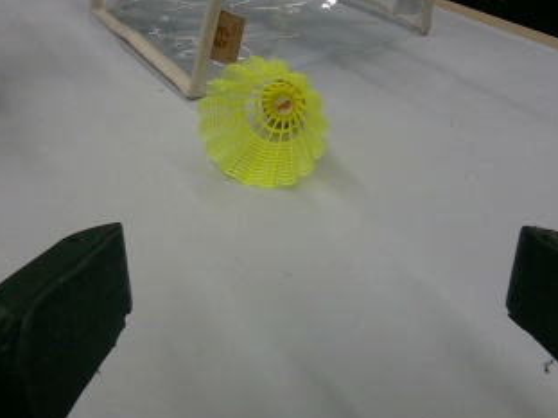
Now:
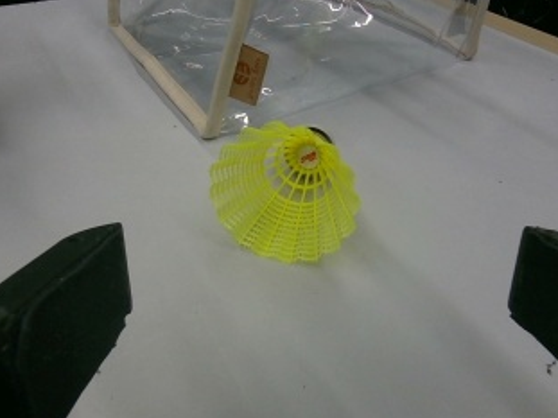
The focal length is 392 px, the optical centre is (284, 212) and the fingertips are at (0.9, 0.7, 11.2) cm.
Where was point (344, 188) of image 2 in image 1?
[315, 117]
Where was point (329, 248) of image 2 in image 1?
[304, 172]
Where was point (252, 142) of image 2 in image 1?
[234, 83]
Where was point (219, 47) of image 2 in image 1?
[197, 26]
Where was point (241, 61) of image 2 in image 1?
[220, 26]
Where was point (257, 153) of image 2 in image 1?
[239, 97]
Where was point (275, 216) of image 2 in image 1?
[256, 153]
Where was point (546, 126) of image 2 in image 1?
[491, 84]
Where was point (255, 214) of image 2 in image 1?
[239, 151]
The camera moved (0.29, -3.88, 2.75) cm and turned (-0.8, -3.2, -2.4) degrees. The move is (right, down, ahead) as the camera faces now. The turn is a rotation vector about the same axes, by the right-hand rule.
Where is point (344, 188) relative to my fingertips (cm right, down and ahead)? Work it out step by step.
Match in image 1: (315, 117)
Lens distortion: small
Without the rotation = (315, 117) rotated by (0.8, 3.2, 2.4) degrees = (341, 112)
Parallax in y = 112 − 188 = -76 px
Pixels from centre = 112 − 212 = -100 px
Depth = (focal length × move down − pixels from centre × move ahead) ÷ parallax = (392 × (-3.88) − (-100) × 2.75) ÷ (-76) = (-1520.96 − (-275)) ÷ (-76) = -1245.96 ÷ (-76) = 16.4 cm
Right of the camera = (x − centre x) × depth ÷ focal length = (344 − 284) × 16.4 ÷ 392 = 2.5 cm
Down from the camera = (y − centre y) × depth ÷ focal length = (188 − 212) × 16.4 ÷ 392 = -1.0 cm
Offset = (right, down, depth) − fingertips = (2.5, -1.0, 16.4) − (0.9, 0.7, 11.2) = (1.6, -1.7, 5.2) cm
Between the fingers? no
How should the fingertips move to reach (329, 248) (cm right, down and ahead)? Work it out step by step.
Match in image 1: (304, 172)
Lens distortion: small
Without the rotation = (304, 172) rotated by (0.8, 3.2, 2.4) degrees = (328, 168)
Parallax in y = 168 − 248 = -80 px
Pixels from centre = 168 − 212 = -44 px
Depth = (focal length × move down − pixels from centre × move ahead) ÷ parallax = (392 × (-3.88) − (-44) × 2.75) ÷ (-80) = (-1520.96 − (-121)) ÷ (-80) = -1399.96 ÷ (-80) = 17.5 cm
Right of the camera = (x − centre x) × depth ÷ focal length = (329 − 284) × 17.5 ÷ 392 = 2.0 cm
Down from the camera = (y − centre y) × depth ÷ focal length = (248 − 212) × 17.5 ÷ 392 = 1.6 cm
Offset = (right, down, depth) − fingertips = (2.0, 1.6, 17.5) − (0.9, 0.7, 11.2) = (1.1, 0.9, 6.3) cm
Between the fingers? no
